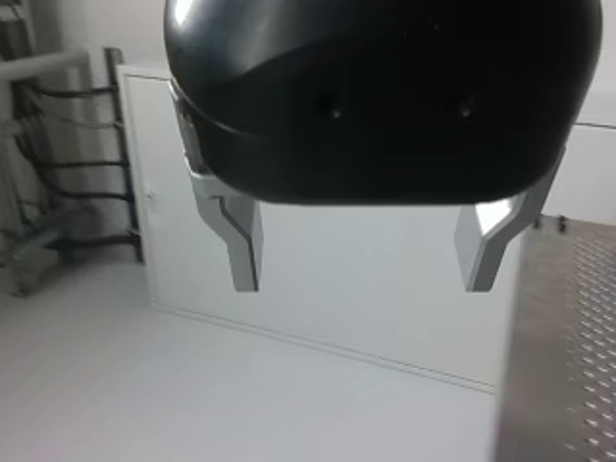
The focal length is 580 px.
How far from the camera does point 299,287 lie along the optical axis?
1.544 metres

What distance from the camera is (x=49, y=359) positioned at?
155.1cm

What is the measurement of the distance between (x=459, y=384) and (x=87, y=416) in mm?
905

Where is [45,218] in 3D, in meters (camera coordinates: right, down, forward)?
(-0.829, -0.039, 1.870)

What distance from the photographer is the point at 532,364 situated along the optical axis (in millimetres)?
477

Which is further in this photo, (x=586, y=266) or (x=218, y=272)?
(x=218, y=272)

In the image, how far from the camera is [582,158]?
1.157 meters

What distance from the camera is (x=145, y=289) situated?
1.873 meters

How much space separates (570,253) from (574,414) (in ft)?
0.956

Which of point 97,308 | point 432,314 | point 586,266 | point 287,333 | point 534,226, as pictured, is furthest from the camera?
point 97,308

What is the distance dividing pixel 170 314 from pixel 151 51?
2.528ft

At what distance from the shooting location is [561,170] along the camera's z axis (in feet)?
3.878

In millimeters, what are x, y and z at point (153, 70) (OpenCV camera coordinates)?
(-382, -397, 1469)

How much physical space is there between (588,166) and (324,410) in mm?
795

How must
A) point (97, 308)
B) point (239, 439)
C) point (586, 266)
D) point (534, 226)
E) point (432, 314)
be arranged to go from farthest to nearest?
point (97, 308)
point (432, 314)
point (239, 439)
point (534, 226)
point (586, 266)

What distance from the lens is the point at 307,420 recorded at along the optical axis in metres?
1.356

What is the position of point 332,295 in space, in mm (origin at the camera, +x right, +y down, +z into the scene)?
(63, 168, 1514)

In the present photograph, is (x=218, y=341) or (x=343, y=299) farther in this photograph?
(x=218, y=341)

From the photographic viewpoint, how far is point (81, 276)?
1.947 meters

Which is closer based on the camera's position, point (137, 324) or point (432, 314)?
point (432, 314)

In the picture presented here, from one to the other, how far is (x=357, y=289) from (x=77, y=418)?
0.726m

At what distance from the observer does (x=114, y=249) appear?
6.814 feet

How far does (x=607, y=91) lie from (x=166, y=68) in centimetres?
104.9
